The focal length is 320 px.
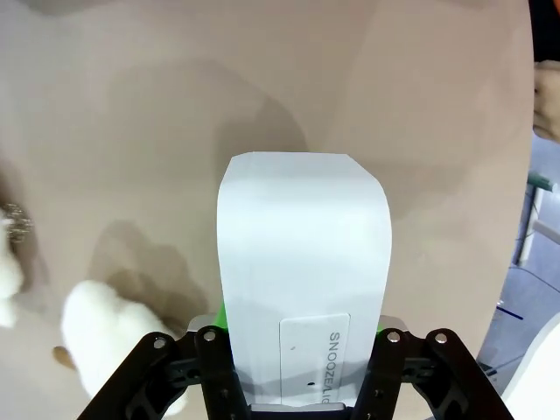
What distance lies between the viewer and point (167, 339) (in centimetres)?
9.7

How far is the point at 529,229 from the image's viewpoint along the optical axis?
4.270 feet

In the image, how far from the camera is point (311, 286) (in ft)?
0.261

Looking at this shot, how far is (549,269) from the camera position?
4.681 feet

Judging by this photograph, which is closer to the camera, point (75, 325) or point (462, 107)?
point (75, 325)

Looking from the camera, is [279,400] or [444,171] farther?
[444,171]

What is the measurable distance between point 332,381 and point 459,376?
0.137 feet

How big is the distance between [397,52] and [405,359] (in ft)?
0.465

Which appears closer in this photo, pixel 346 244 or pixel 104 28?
pixel 346 244

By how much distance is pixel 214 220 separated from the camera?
0.525ft

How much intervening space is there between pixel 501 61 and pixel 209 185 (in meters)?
0.191

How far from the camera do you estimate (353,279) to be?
80 mm

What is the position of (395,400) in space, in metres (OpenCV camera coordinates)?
(0.031, 0.049, 0.071)

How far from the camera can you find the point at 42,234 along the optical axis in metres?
0.149

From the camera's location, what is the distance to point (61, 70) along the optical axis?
12.1cm

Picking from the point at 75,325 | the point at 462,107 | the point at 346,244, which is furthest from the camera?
the point at 462,107

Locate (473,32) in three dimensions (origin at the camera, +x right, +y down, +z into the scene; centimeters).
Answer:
(11.3, -10.7, 13.9)

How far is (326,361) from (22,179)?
0.588 feet

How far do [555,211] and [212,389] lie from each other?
6.570 feet

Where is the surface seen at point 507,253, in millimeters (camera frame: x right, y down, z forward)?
(172, 28, 198)

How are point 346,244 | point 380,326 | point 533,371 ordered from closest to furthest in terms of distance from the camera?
point 346,244
point 380,326
point 533,371

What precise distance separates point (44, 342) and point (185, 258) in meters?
0.141

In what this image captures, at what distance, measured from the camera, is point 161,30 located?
0.406 ft
